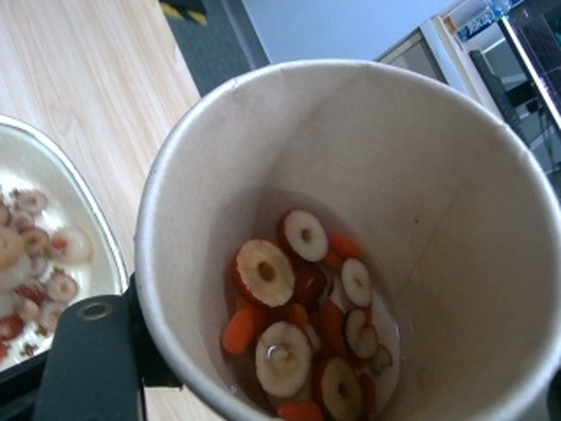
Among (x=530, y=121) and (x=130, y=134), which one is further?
(x=530, y=121)

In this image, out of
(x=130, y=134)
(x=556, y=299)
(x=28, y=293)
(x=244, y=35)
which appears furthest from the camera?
(x=244, y=35)

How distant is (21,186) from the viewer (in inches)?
8.72

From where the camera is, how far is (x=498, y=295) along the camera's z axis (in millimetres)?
78

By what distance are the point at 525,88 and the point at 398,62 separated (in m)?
0.613

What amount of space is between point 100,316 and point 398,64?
4.769 feet

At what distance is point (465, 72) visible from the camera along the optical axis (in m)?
1.221

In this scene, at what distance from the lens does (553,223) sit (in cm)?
6.9

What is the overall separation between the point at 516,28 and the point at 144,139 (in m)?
1.566

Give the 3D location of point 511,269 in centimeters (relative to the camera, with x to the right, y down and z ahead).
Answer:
(4.8, 1.2, 7.7)

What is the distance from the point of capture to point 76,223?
0.225 meters

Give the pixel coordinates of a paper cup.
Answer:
[425,209]

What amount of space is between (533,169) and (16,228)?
8.95 inches

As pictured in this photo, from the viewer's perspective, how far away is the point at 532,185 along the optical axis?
7.4 centimetres

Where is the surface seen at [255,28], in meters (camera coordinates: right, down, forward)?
(-0.111, -0.806, 1.690)

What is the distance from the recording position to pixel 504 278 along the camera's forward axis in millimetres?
78

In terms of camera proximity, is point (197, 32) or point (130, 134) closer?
point (130, 134)

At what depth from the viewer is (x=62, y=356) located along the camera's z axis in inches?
2.32
